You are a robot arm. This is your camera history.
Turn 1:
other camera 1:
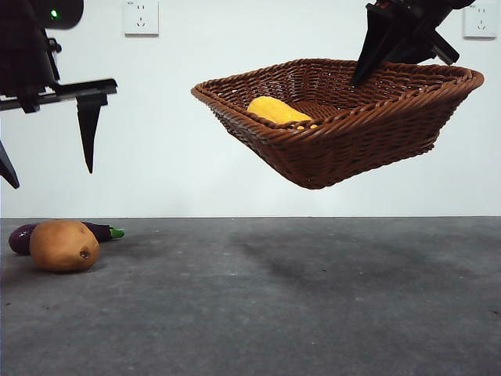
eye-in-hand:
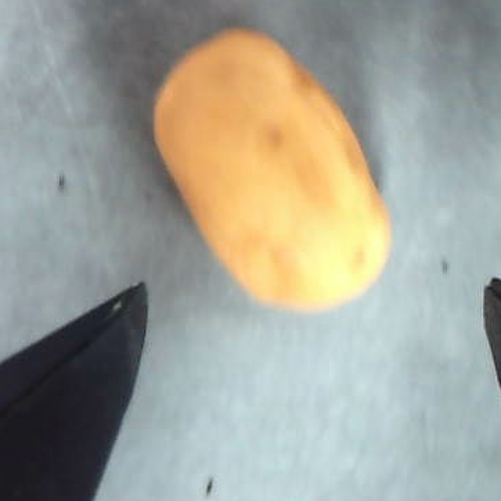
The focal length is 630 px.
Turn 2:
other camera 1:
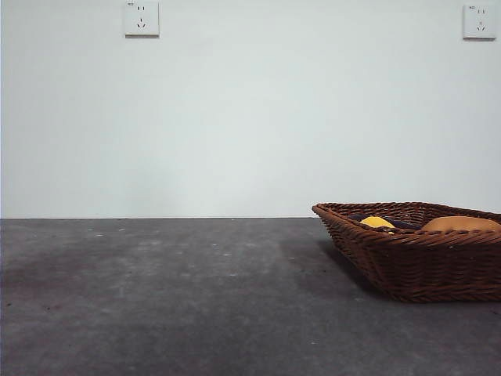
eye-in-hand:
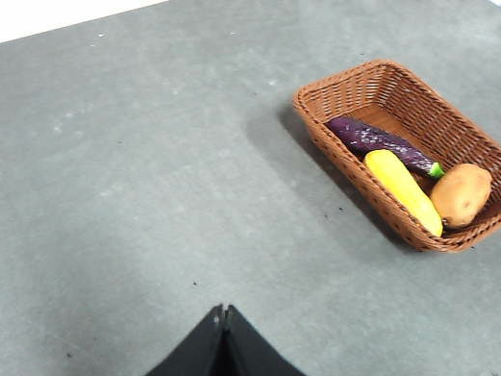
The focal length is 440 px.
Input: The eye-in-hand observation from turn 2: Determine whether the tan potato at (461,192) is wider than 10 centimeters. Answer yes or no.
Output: no
